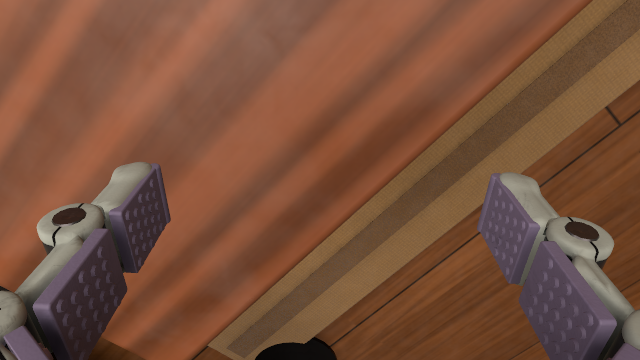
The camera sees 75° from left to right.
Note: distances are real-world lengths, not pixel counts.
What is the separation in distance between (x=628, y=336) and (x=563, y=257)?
0.072 feet

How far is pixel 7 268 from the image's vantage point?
31.6 cm

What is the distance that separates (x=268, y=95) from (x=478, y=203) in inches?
41.88

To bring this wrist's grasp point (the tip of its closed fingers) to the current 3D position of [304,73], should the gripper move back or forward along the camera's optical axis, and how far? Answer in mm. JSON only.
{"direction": "forward", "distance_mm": 110}

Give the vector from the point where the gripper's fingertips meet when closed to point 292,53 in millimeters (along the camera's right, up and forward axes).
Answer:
(-18, 80, 105)

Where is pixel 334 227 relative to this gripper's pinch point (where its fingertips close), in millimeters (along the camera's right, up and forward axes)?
(9, -30, 165)

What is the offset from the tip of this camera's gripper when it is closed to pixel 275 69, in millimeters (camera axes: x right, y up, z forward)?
(-28, 71, 109)

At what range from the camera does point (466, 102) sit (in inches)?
10.26

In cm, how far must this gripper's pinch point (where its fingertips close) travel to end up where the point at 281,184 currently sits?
14.9

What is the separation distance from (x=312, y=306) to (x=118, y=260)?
1.32 metres

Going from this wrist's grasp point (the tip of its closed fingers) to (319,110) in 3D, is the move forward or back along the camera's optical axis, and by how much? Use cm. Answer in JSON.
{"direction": "forward", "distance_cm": 12.1}

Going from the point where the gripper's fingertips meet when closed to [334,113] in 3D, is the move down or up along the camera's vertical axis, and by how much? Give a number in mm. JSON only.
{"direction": "up", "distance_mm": 47}

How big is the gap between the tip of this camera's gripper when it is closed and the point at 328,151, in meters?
0.14

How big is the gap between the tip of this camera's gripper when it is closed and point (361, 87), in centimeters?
13.3

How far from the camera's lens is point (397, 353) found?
1.52m

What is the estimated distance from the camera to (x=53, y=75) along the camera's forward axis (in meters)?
0.25

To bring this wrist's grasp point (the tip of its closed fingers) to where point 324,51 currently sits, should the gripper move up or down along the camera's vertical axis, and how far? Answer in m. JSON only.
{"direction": "up", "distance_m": 0.081}

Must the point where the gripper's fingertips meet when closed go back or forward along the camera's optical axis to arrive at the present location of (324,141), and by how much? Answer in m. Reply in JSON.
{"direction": "forward", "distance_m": 0.131}

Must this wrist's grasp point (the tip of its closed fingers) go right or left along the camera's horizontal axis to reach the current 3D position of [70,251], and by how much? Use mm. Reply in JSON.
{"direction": "left", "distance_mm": 59}

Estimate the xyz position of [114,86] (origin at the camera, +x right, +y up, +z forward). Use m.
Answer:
(-0.124, 0.057, 0.252)
